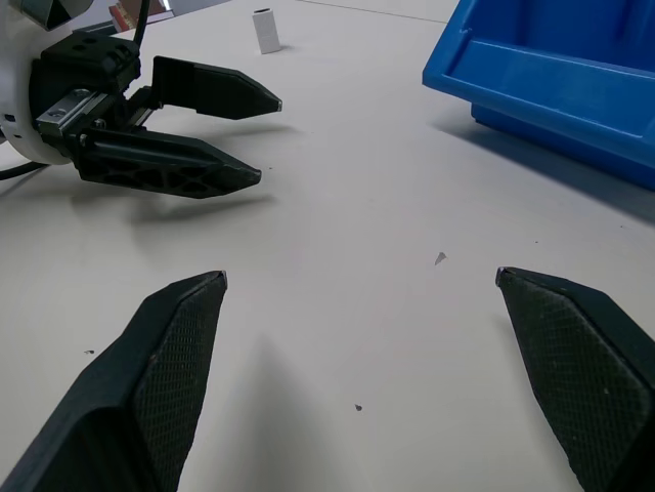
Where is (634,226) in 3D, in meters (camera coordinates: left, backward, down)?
(-0.114, -0.146, -0.007)

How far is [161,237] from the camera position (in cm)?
18.8

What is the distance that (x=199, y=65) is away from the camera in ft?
0.742

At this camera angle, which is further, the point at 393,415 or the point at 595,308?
the point at 393,415

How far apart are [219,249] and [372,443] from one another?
0.339 ft

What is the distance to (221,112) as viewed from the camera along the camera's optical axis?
0.781 ft

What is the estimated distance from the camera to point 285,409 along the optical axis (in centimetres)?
11.5

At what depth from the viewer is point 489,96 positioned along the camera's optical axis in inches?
6.74

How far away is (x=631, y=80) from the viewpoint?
5.23 inches

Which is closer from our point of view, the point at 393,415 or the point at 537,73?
the point at 393,415

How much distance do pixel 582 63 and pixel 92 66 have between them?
19.9 cm

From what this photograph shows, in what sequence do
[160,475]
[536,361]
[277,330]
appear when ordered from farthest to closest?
[277,330] → [536,361] → [160,475]

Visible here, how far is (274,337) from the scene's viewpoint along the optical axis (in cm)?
13.5

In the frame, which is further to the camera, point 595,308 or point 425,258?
point 425,258

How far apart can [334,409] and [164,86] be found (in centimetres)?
20.4

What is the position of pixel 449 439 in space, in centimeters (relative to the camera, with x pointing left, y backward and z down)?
(-3.2, -10.0, 4.8)

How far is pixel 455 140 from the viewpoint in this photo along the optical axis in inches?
8.27

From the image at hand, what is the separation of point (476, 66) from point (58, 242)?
8.44 inches

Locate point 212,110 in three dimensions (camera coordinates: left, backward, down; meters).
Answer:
(0.065, -0.238, -0.079)

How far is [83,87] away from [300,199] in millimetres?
109

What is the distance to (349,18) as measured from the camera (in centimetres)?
41.9

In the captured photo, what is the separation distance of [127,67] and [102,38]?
0.062 ft

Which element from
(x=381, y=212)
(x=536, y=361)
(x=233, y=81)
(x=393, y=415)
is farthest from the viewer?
(x=233, y=81)
